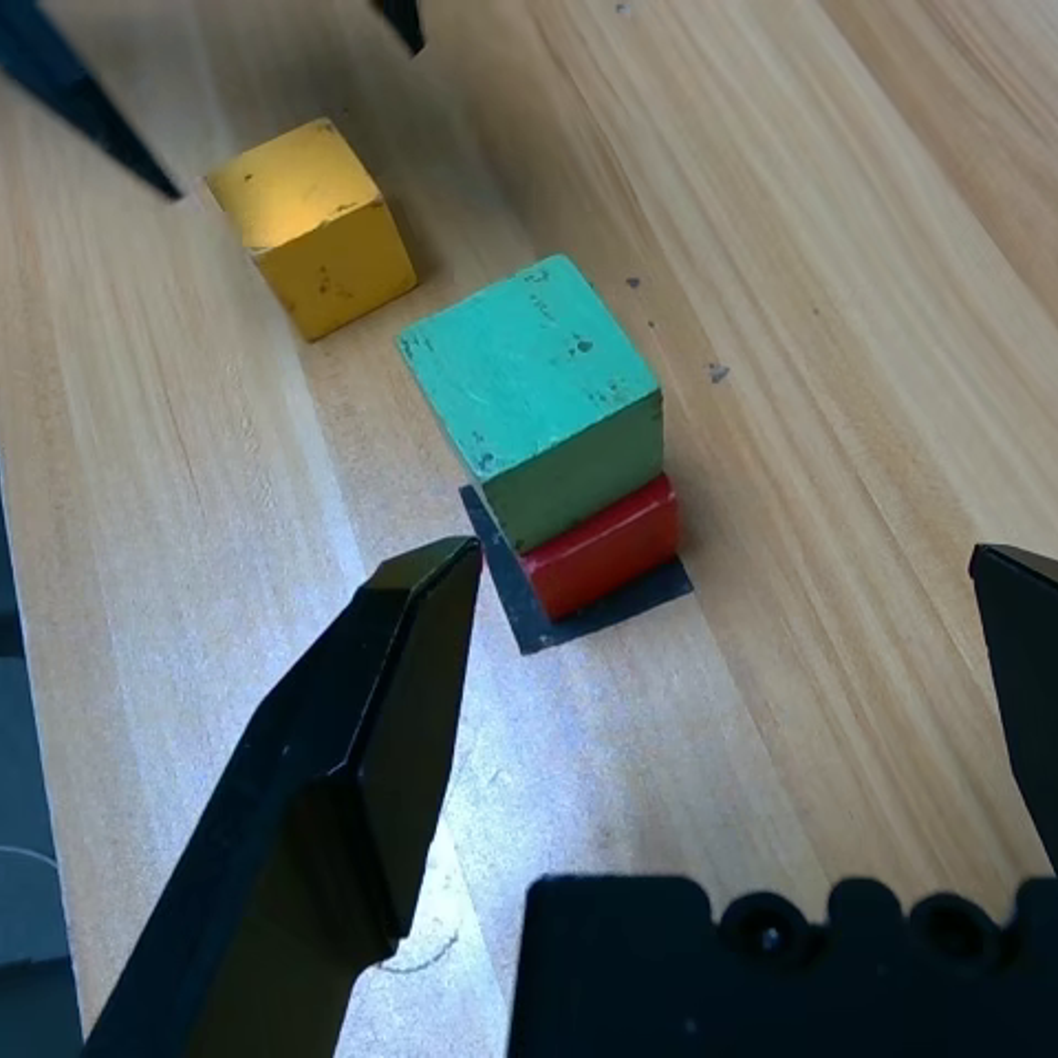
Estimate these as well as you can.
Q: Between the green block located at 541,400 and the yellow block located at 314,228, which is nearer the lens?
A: The green block is nearer the lens.
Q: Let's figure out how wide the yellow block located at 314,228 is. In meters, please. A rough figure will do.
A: Looks like 0.04 meters.
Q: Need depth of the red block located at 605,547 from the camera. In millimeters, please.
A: Around 211 millimeters.
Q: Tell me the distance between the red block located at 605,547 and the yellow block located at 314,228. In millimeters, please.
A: About 127 millimeters.
